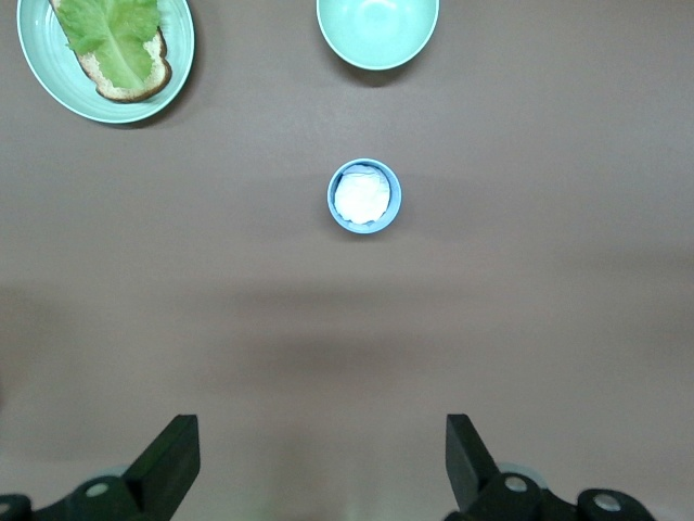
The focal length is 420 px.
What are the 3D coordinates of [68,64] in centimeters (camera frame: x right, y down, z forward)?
(-33.9, -24.2, 50.2)

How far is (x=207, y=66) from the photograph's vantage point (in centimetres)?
51.5

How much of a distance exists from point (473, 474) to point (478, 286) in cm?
48.1

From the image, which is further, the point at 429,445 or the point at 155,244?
the point at 429,445

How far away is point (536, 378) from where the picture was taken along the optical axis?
0.601 metres

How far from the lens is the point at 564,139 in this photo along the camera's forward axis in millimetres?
541

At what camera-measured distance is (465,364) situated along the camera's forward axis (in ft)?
1.948

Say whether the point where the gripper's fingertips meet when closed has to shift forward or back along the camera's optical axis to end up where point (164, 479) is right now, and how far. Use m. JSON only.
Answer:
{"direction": "back", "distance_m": 0.042}

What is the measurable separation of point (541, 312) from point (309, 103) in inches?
16.49

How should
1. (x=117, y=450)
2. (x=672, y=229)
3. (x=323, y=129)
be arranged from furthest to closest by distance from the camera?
(x=117, y=450) > (x=672, y=229) > (x=323, y=129)

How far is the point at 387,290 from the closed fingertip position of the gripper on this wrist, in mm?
413

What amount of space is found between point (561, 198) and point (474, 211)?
0.117m

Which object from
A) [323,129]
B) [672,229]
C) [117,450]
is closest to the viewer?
[323,129]

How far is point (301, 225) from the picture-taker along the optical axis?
0.553m

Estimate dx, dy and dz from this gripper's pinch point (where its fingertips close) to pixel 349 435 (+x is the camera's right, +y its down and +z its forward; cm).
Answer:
(0.9, 18.6, 44.6)

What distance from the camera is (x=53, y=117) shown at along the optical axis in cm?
52.1

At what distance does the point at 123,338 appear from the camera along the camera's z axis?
22.66 inches

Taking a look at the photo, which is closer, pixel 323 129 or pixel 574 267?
pixel 323 129

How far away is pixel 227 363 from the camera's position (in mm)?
585

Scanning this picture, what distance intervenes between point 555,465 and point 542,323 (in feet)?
0.741

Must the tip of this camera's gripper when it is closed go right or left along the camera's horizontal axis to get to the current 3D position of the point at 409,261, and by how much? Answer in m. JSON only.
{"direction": "right", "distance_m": 0.089}

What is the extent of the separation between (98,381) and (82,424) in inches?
2.86

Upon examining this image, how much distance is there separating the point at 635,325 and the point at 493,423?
245mm

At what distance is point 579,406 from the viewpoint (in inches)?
24.02

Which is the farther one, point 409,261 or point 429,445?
point 429,445

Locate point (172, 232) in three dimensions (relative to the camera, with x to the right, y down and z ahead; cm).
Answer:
(-23.3, -4.3, 55.1)

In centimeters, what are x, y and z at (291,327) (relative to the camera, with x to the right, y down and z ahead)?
(-8.1, 8.5, 57.8)
